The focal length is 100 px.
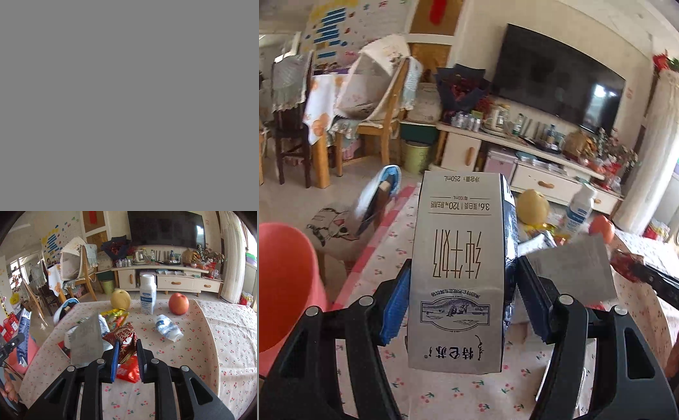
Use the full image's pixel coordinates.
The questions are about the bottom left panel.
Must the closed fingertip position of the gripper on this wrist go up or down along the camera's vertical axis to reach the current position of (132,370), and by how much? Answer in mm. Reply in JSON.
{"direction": "down", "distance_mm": 69}

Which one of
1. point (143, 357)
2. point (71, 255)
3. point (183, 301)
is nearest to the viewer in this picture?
point (143, 357)

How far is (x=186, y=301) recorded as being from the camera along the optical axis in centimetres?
29.5

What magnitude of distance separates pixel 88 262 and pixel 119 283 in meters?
0.567

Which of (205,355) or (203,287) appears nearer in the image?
(205,355)

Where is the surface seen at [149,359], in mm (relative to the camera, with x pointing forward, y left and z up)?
(81, -17, -37)

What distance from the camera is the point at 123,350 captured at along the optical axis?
114 mm

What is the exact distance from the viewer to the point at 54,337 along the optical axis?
1.004ft

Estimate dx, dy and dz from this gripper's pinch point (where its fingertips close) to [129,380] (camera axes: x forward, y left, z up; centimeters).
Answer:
(3.7, 0.0, -8.7)

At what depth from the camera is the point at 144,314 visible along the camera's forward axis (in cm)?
35.6

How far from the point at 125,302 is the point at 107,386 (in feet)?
0.918

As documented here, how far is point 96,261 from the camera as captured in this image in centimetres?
125.2

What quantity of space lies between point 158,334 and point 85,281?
1334mm

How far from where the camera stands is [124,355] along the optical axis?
113mm

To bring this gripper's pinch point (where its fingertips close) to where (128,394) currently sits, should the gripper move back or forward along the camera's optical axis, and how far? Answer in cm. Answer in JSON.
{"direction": "forward", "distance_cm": 2.4}

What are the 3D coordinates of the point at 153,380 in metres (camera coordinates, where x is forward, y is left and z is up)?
(0.062, -0.018, -0.047)

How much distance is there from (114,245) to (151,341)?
1.470 meters

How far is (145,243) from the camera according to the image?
1.165m

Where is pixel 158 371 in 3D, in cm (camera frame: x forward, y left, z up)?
(6.3, -2.2, -3.9)

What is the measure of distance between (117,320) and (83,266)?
123.5cm

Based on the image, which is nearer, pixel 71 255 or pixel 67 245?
pixel 67 245

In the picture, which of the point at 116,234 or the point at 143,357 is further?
the point at 116,234

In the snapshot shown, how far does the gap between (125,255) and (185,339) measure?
1.443 meters

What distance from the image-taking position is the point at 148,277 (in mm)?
280

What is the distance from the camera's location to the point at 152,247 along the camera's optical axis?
121.6 centimetres

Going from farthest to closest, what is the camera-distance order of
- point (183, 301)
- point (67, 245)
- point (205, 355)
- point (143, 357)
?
point (67, 245), point (183, 301), point (205, 355), point (143, 357)

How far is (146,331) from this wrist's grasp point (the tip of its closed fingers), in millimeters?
165
